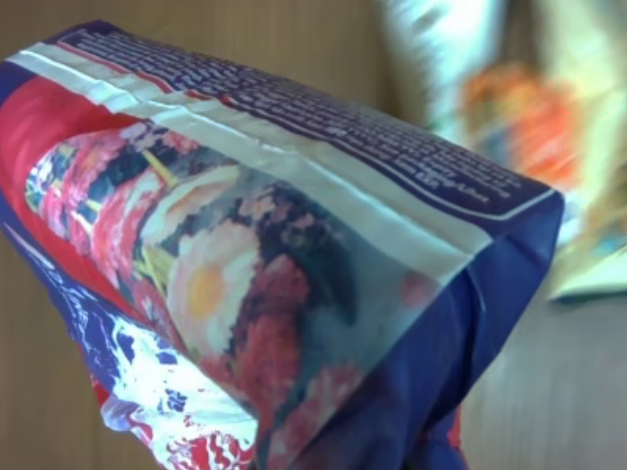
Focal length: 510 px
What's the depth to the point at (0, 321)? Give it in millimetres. About 409 mm from the camera.
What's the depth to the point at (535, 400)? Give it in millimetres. About 268 mm from the camera.
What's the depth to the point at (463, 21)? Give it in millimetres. About 227 mm from the camera.
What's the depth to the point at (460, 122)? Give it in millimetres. About 231 mm from the camera.
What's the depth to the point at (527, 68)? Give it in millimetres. About 250 mm from the camera.
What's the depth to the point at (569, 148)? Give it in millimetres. About 231 mm from the camera.
